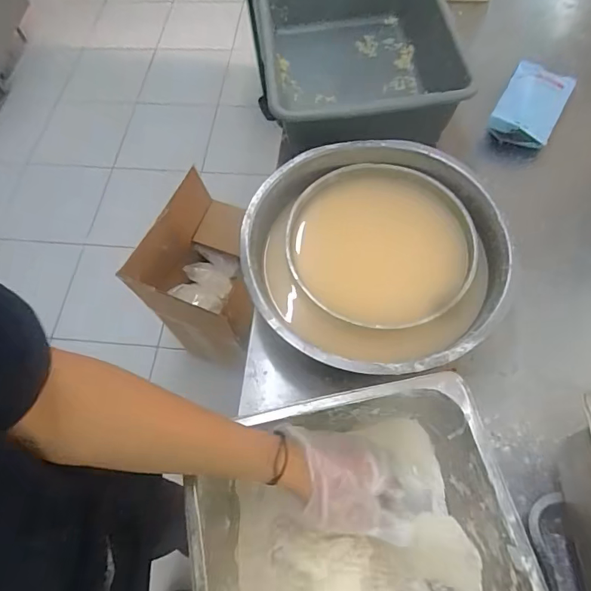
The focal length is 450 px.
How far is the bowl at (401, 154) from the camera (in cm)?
68.3
